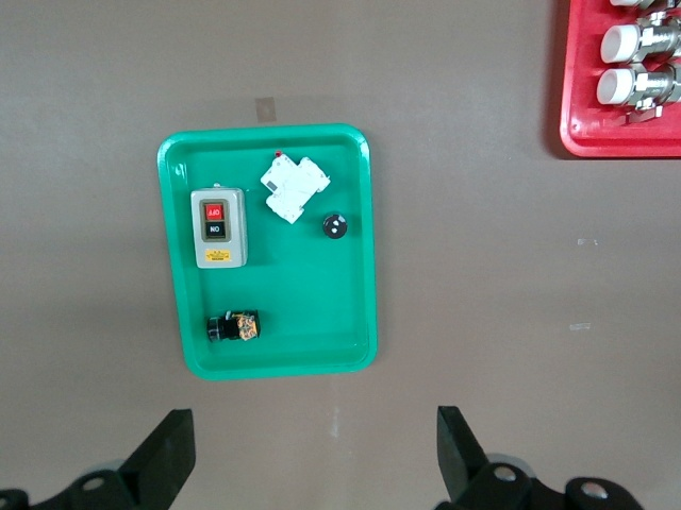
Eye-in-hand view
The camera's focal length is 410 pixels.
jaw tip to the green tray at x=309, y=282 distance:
41.0 cm.
